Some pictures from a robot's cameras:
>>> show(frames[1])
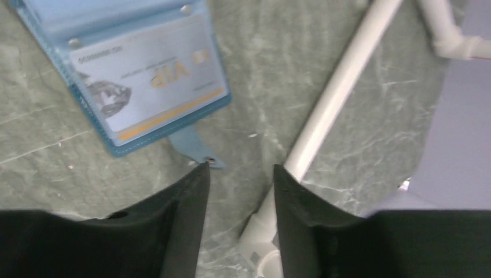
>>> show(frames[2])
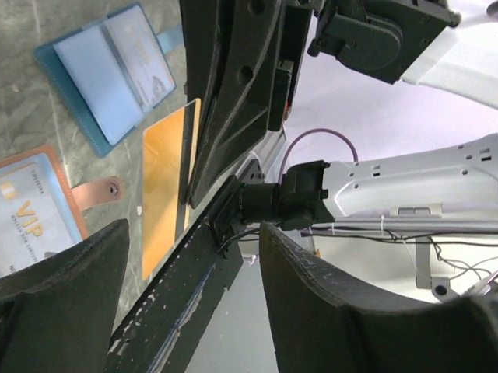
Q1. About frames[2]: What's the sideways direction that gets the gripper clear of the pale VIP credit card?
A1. Right.

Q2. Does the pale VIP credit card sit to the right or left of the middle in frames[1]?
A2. Left.

